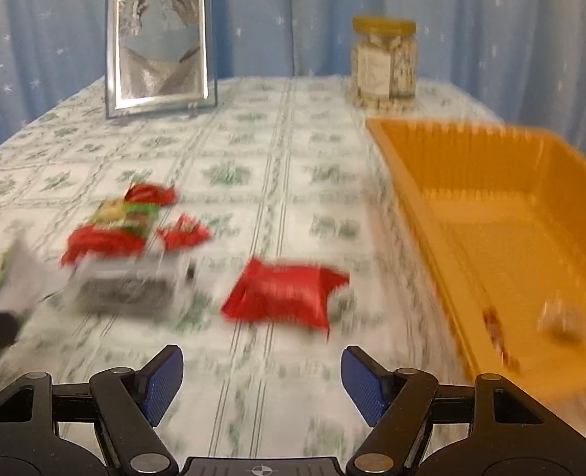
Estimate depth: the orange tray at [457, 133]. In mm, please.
roughly 315 mm
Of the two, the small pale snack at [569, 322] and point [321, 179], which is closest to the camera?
the small pale snack at [569, 322]
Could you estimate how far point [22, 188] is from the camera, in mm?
roughly 373 mm
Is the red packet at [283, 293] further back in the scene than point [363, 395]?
yes
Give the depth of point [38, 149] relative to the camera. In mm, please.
roughly 467 mm
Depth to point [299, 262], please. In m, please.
roughly 0.263 m
